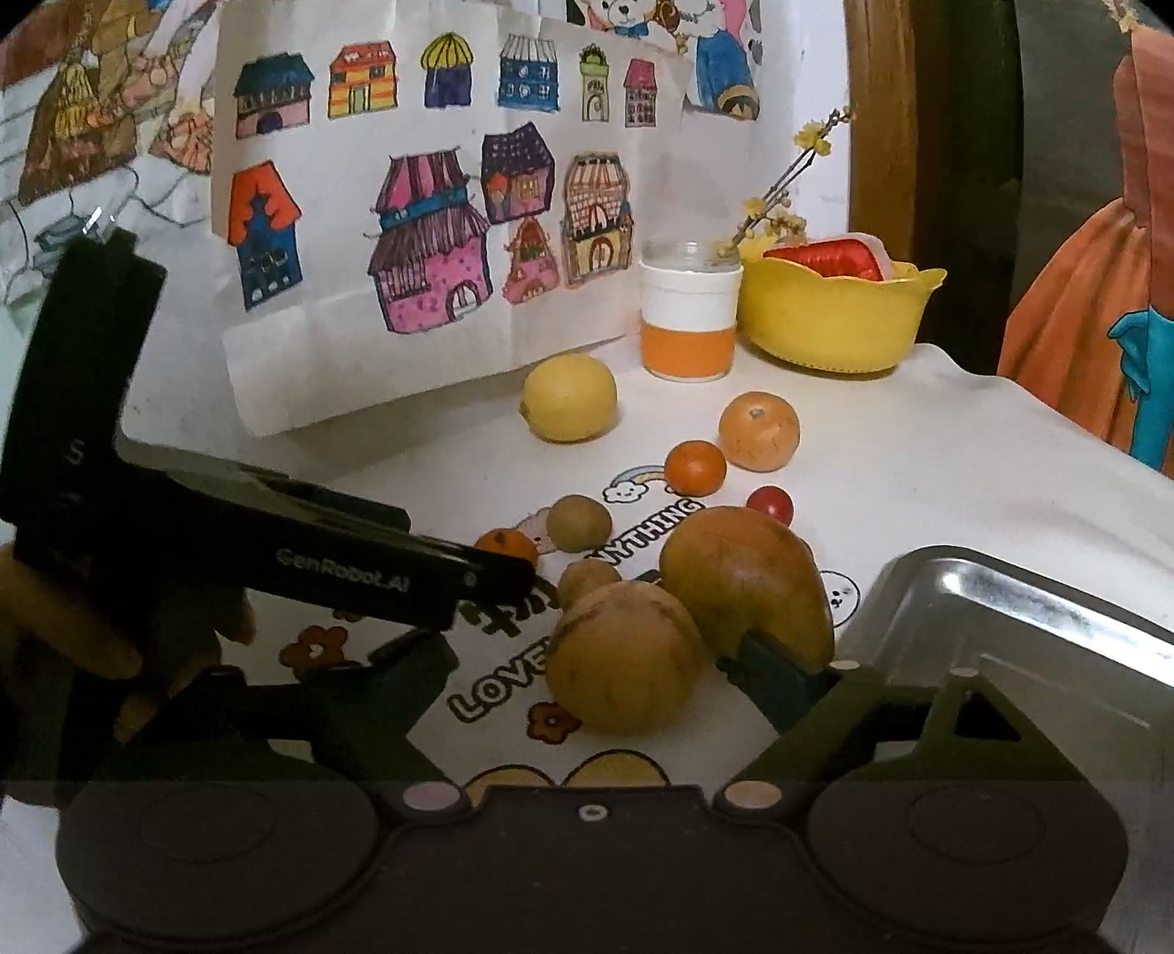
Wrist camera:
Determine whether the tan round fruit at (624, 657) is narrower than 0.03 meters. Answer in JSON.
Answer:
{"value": false}
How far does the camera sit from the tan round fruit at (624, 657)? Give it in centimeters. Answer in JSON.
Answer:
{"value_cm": 15.9}
